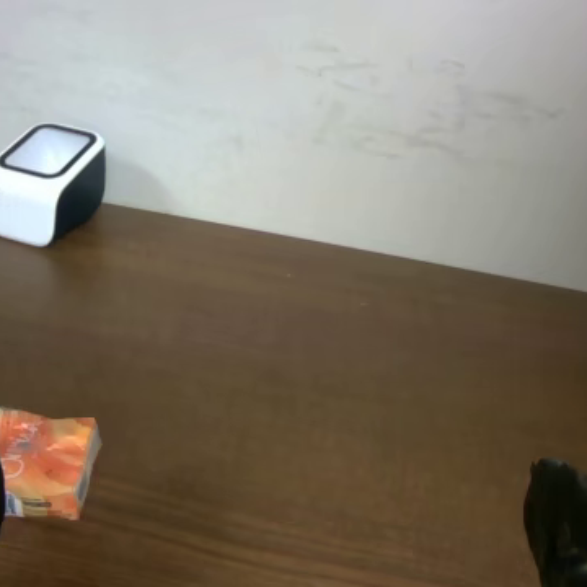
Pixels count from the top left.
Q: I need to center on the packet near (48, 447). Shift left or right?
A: Left
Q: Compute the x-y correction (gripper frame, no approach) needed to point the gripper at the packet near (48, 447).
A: 10.7 cm to the left, then 11.8 cm down
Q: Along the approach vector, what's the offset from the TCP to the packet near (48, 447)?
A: Around 14.4 cm
